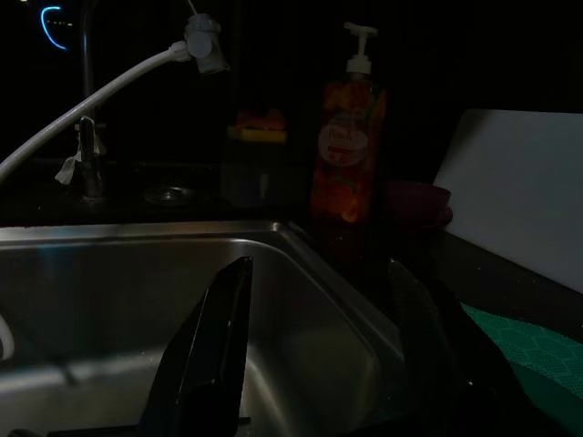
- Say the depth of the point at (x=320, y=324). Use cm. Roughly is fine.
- It's roughly 42 centimeters from the lens.
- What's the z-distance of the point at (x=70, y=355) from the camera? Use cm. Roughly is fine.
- The camera is 50 centimeters from the point at (x=70, y=355).
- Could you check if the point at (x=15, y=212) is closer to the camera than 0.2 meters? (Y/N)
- N
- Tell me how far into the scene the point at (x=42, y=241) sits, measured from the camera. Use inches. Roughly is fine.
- About 18 inches.
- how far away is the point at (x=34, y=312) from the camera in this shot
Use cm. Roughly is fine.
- Its depth is about 47 centimeters.
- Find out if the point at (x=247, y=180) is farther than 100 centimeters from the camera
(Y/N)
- N
